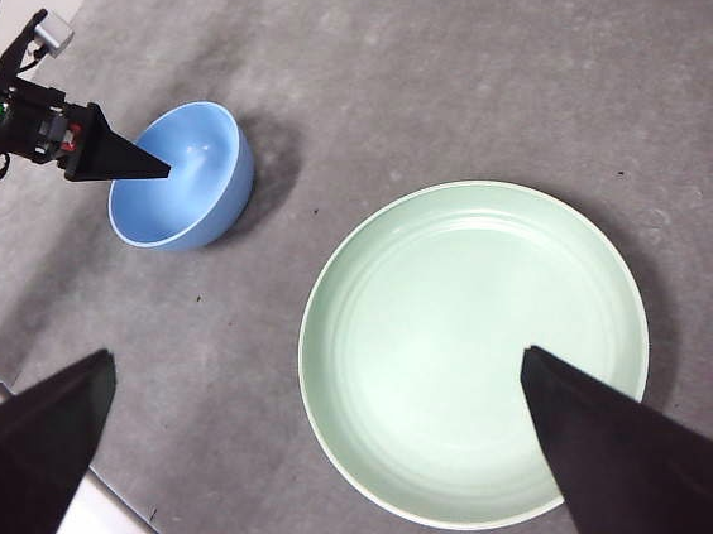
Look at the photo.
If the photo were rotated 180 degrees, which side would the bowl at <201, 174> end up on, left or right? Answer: Right.
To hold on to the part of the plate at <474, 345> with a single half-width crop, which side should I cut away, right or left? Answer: Left.
